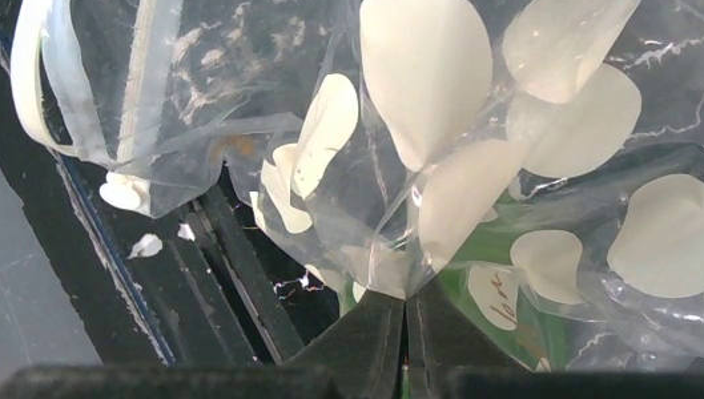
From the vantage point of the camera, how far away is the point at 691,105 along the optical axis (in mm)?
189

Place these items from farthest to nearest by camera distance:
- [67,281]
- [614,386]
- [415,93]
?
[67,281] > [415,93] > [614,386]

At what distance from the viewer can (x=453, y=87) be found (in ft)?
0.364

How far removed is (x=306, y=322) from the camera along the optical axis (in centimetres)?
29.8

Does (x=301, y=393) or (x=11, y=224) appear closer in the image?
(x=301, y=393)

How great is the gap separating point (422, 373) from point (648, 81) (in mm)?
164

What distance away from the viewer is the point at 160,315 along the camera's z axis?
0.353 metres

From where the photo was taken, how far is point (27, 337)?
42.2 cm

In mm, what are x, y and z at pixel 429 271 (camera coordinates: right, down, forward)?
(16, 15, 116)

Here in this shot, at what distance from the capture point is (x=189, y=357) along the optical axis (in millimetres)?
349

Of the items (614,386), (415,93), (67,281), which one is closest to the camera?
(614,386)

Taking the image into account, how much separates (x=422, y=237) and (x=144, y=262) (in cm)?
27.3

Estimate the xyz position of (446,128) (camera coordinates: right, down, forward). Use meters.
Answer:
(0.019, -0.014, 0.112)

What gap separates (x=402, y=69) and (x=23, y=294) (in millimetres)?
390

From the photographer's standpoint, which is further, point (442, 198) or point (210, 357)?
point (210, 357)

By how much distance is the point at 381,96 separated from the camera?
0.370ft

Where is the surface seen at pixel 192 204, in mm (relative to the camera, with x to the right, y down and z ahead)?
(-86, 2, 324)

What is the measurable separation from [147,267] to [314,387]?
0.336m

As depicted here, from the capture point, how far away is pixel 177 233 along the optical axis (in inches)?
13.15

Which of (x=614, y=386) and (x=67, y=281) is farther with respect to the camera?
(x=67, y=281)

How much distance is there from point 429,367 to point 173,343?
0.997ft

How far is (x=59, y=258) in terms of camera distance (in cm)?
38.4

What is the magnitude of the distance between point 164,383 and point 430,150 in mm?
83
